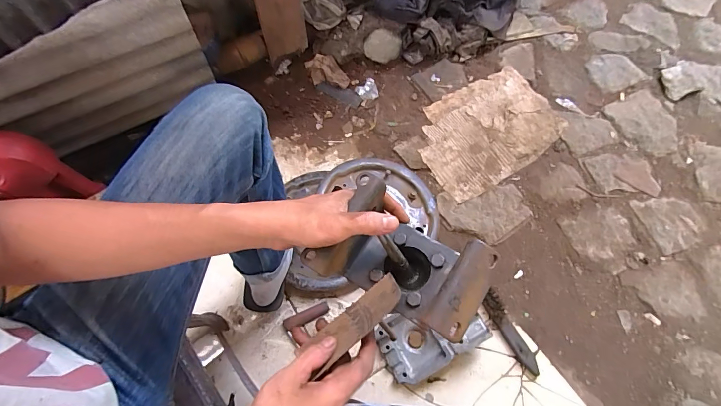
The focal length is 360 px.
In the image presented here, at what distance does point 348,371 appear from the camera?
323 mm

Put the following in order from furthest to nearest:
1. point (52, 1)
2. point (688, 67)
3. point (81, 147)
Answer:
1. point (688, 67)
2. point (81, 147)
3. point (52, 1)

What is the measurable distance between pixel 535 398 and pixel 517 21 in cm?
110.3

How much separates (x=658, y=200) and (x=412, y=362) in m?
0.758

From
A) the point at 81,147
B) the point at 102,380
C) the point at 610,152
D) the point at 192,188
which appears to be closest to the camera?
the point at 102,380

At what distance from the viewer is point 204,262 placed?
45.0 cm

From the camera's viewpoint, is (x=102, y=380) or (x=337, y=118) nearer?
(x=102, y=380)

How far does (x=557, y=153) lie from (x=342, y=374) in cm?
91.2

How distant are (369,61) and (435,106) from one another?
241mm

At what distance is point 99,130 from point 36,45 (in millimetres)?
322

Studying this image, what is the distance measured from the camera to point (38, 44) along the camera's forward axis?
56.9 centimetres

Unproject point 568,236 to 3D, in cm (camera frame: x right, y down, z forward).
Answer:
(51.1, 8.1, 88.6)

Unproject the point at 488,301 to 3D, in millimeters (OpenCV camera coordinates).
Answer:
(282, 218, 796)

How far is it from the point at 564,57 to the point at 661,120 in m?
0.331

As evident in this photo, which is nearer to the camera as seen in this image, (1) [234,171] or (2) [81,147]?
(1) [234,171]

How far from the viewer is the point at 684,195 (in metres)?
0.935

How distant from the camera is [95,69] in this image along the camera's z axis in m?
0.691

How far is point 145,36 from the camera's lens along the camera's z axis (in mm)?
672

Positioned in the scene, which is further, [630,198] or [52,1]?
[630,198]

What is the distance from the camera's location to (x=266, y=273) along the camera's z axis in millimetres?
658

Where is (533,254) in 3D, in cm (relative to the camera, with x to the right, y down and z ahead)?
(41.9, 12.6, 87.3)

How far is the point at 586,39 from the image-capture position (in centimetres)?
116.9

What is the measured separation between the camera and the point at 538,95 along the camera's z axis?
1068mm
